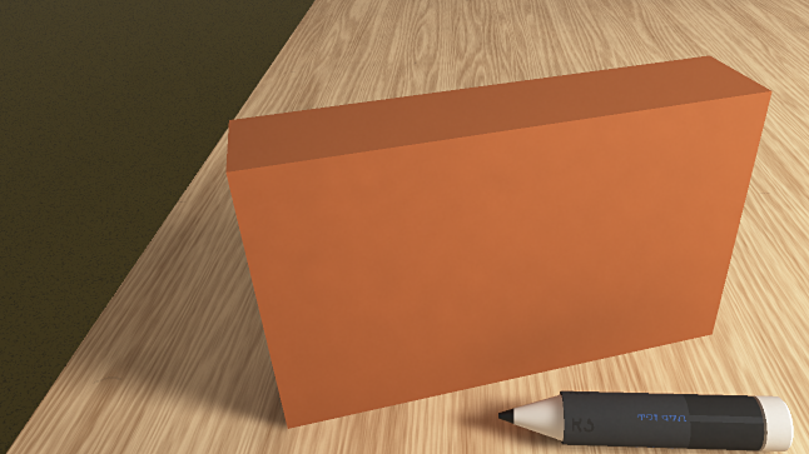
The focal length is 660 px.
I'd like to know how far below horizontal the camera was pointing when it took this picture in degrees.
35
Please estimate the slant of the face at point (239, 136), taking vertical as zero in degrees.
90
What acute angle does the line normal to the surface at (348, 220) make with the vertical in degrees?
90
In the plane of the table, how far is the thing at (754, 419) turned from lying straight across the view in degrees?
6
